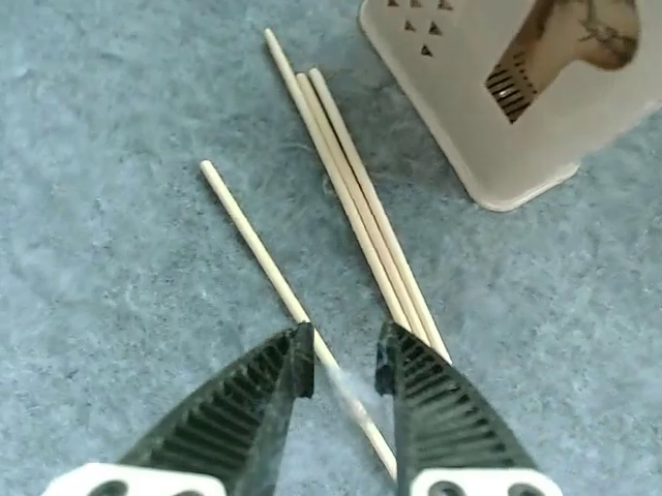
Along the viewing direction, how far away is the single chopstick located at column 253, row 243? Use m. 0.226
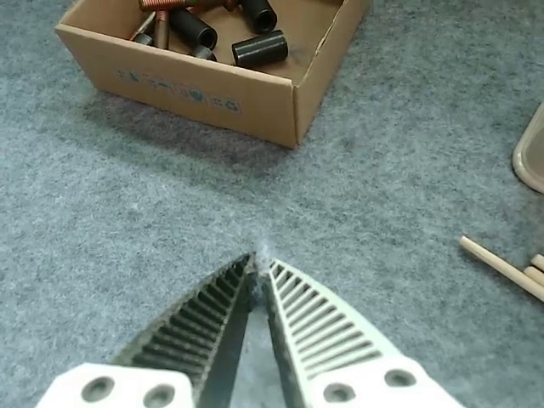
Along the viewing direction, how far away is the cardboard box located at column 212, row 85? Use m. 0.210
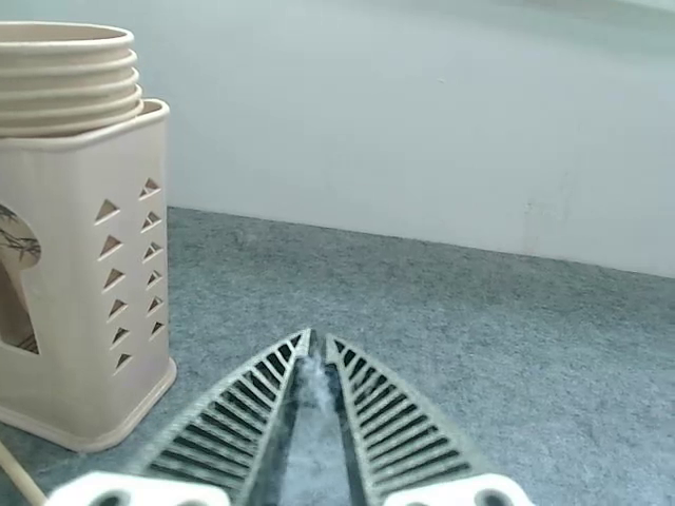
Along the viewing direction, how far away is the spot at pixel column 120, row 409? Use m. 0.237
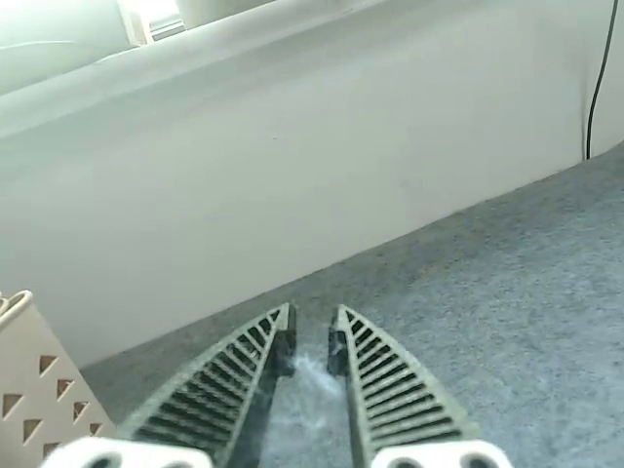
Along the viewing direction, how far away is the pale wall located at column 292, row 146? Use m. 0.456
